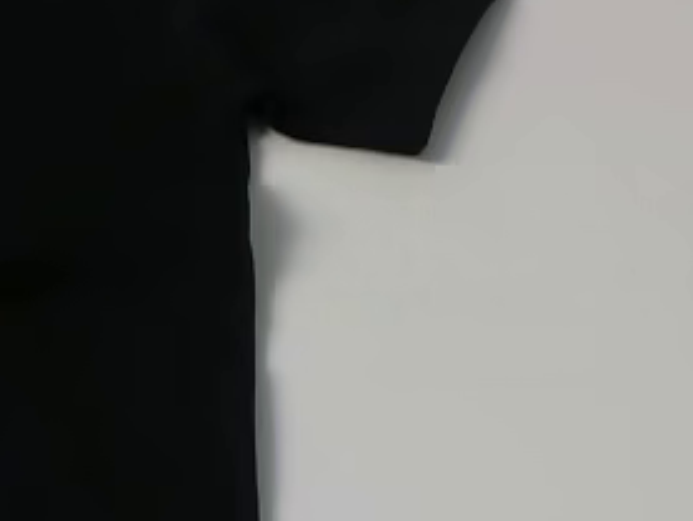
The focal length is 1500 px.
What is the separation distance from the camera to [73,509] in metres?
0.42

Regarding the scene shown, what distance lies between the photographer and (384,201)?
1.601ft

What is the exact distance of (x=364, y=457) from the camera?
1.410 feet

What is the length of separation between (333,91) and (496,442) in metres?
0.15

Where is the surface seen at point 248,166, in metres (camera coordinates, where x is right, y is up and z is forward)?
(-0.032, 0.031, 0.494)

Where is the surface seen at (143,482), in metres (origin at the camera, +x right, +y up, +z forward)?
(-0.057, -0.062, 0.421)

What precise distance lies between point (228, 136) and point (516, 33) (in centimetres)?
11.1

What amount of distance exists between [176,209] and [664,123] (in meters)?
0.17

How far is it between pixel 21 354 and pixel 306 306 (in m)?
0.09

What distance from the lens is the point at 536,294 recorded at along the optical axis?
46.6cm

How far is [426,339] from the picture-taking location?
0.46 metres

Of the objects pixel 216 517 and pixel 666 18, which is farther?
pixel 666 18

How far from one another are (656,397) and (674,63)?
0.14 m

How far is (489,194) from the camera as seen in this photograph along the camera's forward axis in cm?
49.0

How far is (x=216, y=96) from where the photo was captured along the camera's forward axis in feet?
1.68

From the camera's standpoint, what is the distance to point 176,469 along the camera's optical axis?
424 mm

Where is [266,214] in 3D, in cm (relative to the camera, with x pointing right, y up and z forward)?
(-2.6, 1.5, 48.4)

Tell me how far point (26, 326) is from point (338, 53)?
0.496ft

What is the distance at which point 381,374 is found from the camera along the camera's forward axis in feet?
1.47
